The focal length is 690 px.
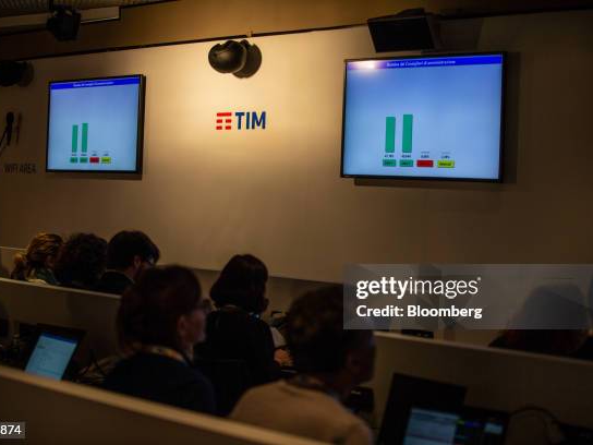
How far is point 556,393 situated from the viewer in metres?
1.88

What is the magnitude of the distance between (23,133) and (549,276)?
449cm

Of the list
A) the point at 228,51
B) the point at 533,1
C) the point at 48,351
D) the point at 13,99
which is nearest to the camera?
the point at 48,351

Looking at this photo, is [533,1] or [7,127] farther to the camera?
[7,127]

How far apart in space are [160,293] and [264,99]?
307 cm

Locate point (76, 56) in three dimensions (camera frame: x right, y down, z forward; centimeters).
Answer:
(-181, -137, 563)

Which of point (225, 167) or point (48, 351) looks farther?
point (225, 167)

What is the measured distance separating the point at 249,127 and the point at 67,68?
1.93 meters

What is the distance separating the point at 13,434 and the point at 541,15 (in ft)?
11.4

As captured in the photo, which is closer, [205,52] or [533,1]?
[533,1]

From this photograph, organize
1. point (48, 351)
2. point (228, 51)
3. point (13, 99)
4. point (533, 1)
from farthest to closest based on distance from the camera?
point (13, 99), point (228, 51), point (533, 1), point (48, 351)

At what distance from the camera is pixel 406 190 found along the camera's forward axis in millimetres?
4213

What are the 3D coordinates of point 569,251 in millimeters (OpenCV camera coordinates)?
(1492, 158, 3787)

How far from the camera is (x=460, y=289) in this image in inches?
159

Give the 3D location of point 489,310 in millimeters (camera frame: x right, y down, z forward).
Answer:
(1109, 503, 3963)

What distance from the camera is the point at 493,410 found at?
75.4 inches

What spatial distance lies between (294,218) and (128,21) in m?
2.18

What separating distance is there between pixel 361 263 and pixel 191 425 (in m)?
3.25

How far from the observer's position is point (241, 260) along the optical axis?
297 centimetres

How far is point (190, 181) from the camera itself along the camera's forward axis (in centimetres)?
502

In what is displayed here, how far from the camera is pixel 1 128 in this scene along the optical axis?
613 cm

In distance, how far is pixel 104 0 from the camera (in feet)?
17.9

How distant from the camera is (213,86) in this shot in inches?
194
